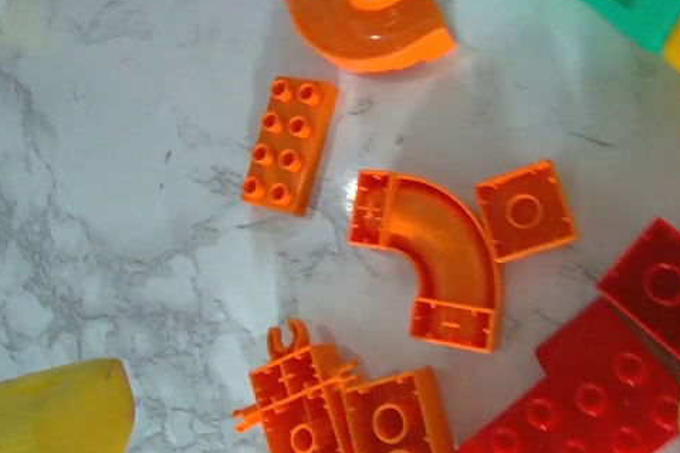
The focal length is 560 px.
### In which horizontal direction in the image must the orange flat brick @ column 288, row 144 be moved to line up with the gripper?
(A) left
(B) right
(B)

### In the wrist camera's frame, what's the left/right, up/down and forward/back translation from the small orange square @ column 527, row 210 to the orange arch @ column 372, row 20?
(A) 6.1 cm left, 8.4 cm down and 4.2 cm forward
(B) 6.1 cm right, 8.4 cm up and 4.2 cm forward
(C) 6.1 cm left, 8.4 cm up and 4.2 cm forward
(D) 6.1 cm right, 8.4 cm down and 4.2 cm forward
(C)

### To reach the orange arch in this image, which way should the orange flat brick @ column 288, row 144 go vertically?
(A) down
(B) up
(B)

